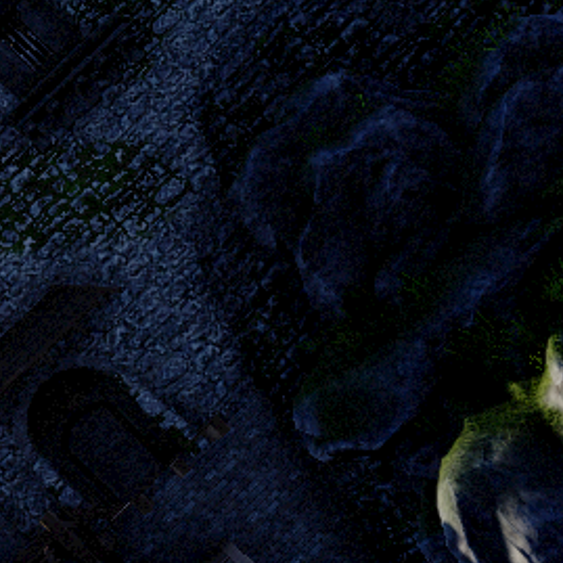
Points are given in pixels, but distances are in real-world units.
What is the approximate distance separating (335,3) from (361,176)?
7278mm

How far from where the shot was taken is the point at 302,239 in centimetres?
1563

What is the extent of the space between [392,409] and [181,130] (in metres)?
10.4

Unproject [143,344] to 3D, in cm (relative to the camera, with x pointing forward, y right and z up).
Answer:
(1737, -368, -168)

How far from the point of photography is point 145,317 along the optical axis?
57.7 ft

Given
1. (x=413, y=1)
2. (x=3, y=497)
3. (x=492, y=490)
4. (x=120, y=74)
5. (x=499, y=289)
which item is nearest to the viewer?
(x=492, y=490)

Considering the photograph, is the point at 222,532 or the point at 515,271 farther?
the point at 222,532

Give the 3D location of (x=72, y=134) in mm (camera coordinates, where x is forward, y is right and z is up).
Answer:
(18665, -5870, 3999)

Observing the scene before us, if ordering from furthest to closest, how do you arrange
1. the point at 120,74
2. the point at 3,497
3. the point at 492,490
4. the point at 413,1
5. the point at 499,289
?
the point at 413,1, the point at 120,74, the point at 3,497, the point at 499,289, the point at 492,490

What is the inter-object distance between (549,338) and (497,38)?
7.97m

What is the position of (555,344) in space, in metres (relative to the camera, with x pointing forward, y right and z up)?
(11.25, 3.98, -1.07)

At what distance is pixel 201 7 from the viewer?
67.0ft

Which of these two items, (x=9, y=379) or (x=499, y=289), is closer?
(x=499, y=289)

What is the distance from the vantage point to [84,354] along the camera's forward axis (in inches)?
669

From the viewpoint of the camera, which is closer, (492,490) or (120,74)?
(492,490)

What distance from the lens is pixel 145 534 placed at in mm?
15853

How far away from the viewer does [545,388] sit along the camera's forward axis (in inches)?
443

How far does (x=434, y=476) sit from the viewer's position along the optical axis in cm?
1277

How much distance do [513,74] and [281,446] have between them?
9.56 metres

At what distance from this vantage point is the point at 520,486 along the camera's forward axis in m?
10.4

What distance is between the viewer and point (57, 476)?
51.9 feet

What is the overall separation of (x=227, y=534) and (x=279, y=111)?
10.7 metres

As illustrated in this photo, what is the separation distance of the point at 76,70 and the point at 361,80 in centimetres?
747
